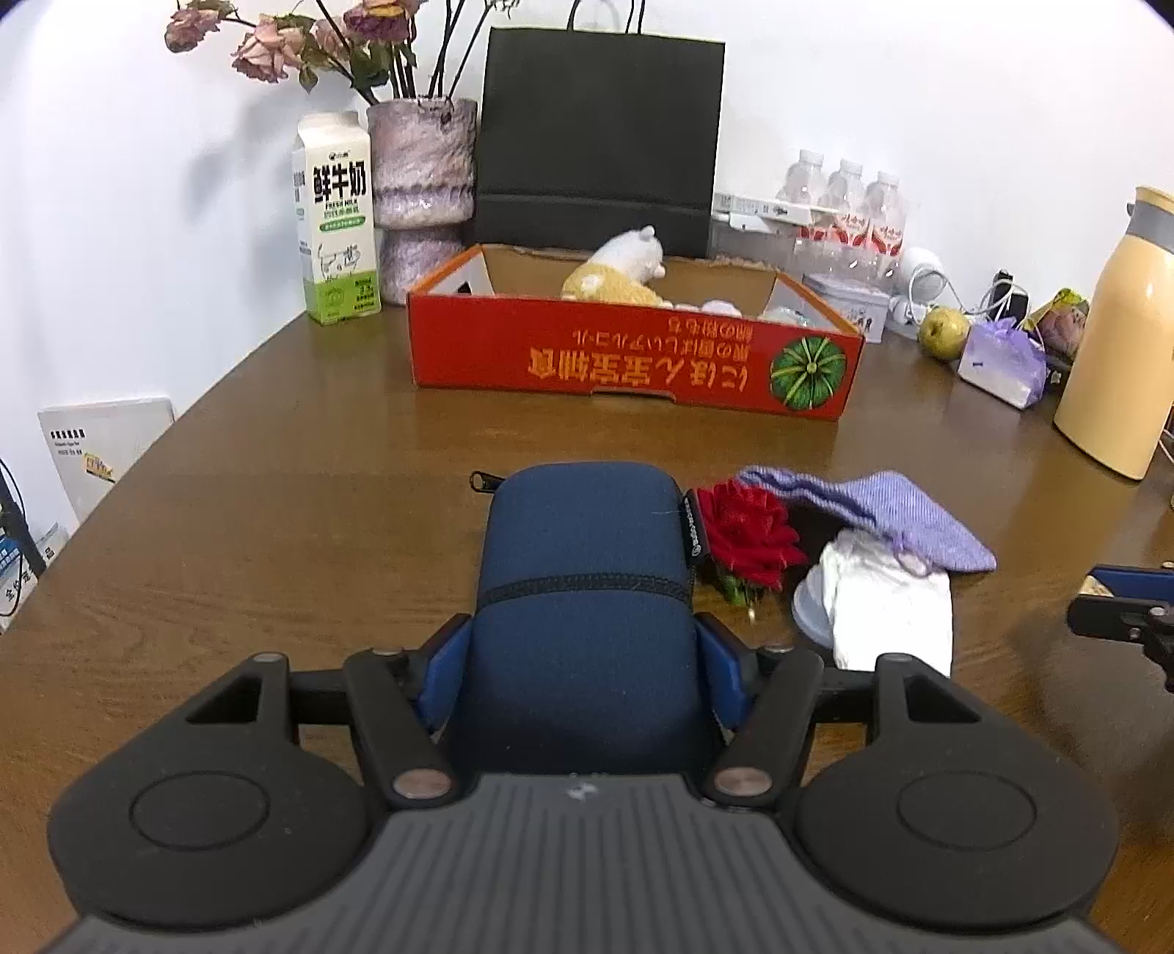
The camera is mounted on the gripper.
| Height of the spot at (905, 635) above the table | 2.6 cm |
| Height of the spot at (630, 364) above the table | 2.9 cm |
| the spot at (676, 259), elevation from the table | 6.9 cm |
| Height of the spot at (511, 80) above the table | 25.9 cm |
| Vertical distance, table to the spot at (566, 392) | 0.0 cm |
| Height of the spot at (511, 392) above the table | 0.0 cm |
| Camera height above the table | 16.4 cm |
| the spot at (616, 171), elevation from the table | 15.7 cm |
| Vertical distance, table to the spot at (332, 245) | 8.6 cm |
